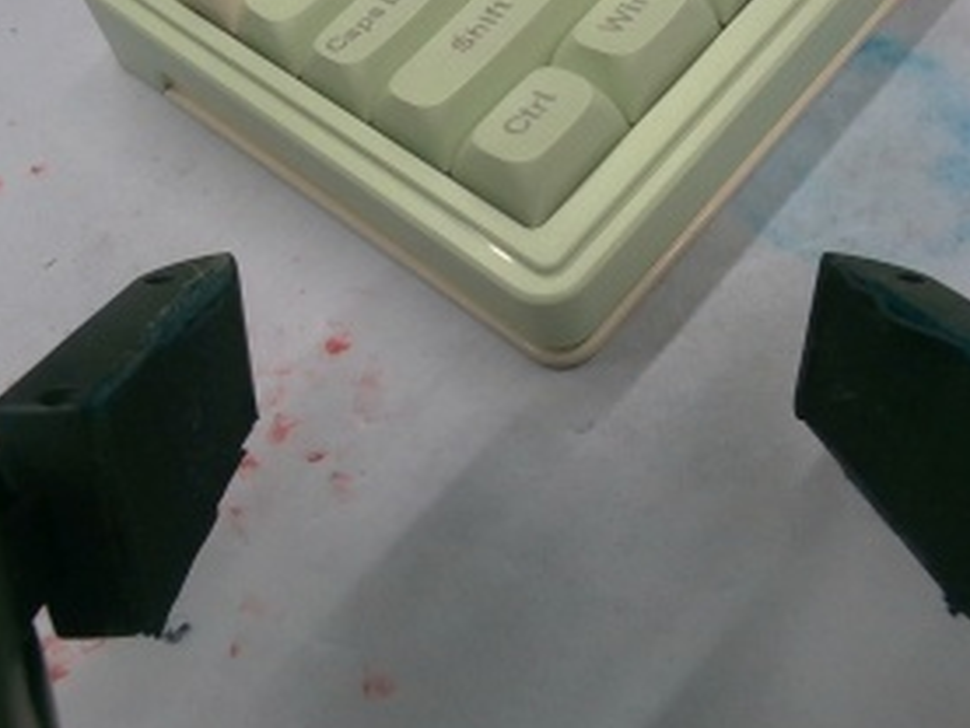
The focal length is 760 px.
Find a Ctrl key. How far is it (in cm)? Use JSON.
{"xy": [551, 131], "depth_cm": 11.0}
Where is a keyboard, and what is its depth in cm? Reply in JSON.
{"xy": [520, 92], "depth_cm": 11.5}
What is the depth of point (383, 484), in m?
0.12
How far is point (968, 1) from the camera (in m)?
0.14
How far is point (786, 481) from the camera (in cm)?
10.9
